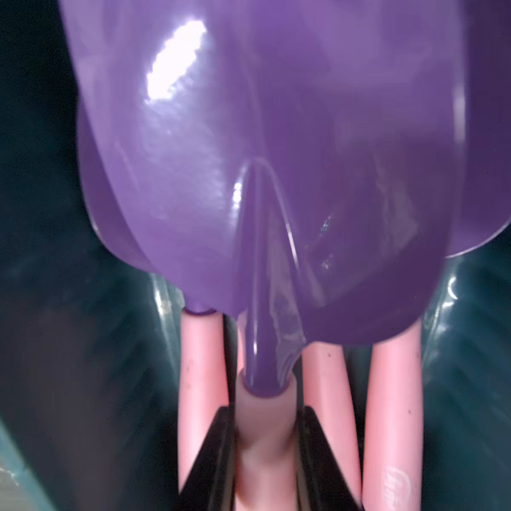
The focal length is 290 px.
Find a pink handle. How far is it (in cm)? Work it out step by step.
Position in the image: (392, 456)
Endpoints: (366, 414), (422, 416)
Span in pixels = sqrt((422 - 366)^2 + (416 - 414)^2) = 56 px
Actual span: about 2.3 cm
Distance = focal length * actual span / span in pixels = 290 * 2.3 / 56 = 11.9 cm
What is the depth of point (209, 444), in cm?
7.5
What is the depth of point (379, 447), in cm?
12.2
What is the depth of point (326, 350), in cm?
12.0
